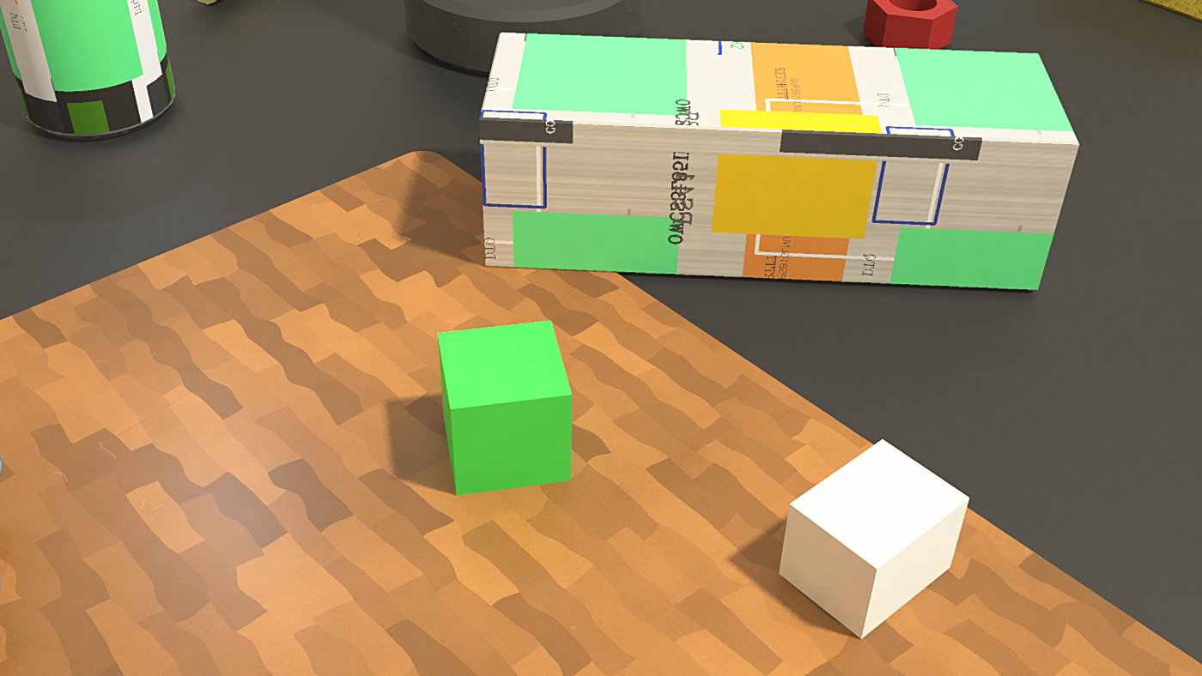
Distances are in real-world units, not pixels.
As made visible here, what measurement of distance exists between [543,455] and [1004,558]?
14.5 cm

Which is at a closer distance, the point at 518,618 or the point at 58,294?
the point at 518,618

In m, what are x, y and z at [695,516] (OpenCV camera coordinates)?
(0.030, 0.056, 0.415)

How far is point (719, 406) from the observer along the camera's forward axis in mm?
455

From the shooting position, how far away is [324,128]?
1.964 feet

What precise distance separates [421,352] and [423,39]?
230 millimetres

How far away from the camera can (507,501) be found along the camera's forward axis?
41.8 cm

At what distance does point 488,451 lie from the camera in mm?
411

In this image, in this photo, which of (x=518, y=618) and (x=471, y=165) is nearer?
(x=518, y=618)

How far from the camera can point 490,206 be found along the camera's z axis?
0.498 metres

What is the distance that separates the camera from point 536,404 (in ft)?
1.320

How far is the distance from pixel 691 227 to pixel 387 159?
15.4cm

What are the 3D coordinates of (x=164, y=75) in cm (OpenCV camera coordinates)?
(-19.7, -11.8, 59.5)

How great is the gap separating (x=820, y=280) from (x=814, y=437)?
0.089m

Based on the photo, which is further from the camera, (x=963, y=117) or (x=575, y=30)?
(x=575, y=30)

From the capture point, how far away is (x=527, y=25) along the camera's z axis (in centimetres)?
61.8

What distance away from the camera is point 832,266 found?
1.665ft

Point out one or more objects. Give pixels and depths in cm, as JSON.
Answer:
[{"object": "box", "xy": [772, 160], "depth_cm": 47.9}]
